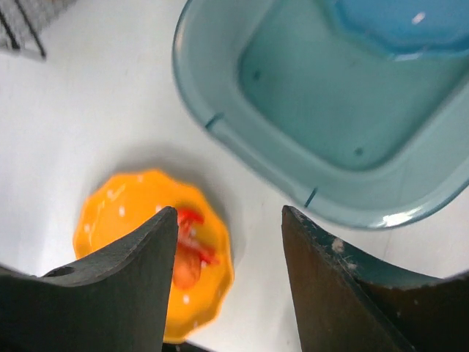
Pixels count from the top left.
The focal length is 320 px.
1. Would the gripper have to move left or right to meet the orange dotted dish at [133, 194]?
left
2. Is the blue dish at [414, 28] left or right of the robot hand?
right
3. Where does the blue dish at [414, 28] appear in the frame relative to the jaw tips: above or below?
above
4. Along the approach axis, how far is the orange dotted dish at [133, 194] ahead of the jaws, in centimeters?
13.1
